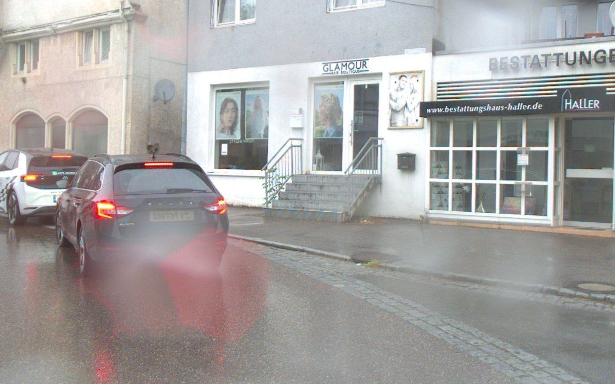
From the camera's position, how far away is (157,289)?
7.94m

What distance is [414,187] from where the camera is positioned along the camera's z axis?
16045mm

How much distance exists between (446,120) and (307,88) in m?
3.71

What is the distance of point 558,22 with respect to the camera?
77.5ft

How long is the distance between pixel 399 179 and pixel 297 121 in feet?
10.4

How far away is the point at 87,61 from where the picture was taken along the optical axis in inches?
917

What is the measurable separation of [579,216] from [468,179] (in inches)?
153

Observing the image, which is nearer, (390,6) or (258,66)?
(390,6)

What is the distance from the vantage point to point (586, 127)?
60.8ft

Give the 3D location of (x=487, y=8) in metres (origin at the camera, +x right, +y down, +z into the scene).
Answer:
(5.02, -4.86, 19.22)

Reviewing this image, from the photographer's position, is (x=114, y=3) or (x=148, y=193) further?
(x=114, y=3)

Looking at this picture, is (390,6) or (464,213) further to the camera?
(390,6)

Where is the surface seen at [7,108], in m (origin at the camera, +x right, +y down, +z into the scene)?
(-11.32, -2.99, 25.92)

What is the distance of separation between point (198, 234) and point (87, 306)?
4.79ft

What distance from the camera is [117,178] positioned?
7.95m

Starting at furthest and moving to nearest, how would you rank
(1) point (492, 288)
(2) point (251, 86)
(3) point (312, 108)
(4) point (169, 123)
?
(4) point (169, 123), (2) point (251, 86), (3) point (312, 108), (1) point (492, 288)

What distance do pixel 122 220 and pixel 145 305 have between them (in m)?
1.00

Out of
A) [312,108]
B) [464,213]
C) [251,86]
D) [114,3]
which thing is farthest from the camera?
[114,3]

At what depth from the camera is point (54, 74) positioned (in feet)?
79.0

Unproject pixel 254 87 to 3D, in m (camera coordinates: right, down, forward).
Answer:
(-1.44, -2.70, 18.75)

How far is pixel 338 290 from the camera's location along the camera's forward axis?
8024mm

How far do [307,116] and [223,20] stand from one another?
13.5ft

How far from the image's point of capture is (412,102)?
1601cm
